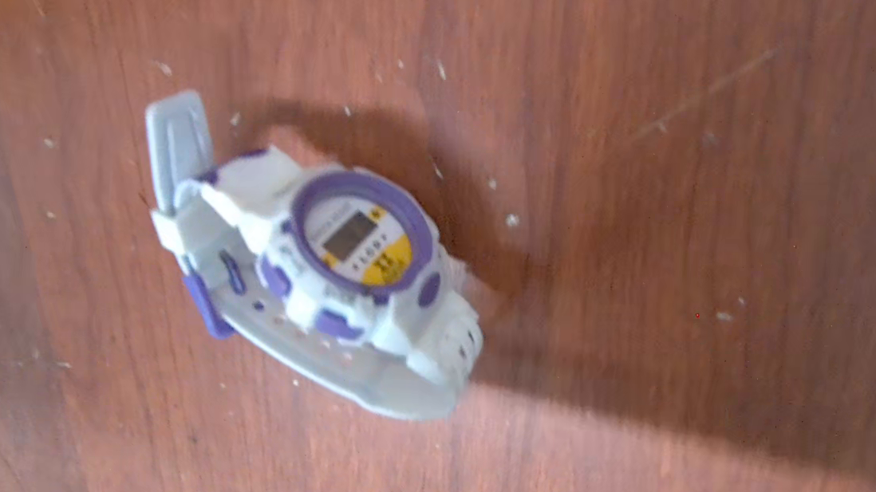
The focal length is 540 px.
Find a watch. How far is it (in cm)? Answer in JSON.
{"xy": [316, 263], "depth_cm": 8.7}
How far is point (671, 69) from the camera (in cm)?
9.3
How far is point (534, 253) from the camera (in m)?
0.109
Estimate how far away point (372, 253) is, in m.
0.093
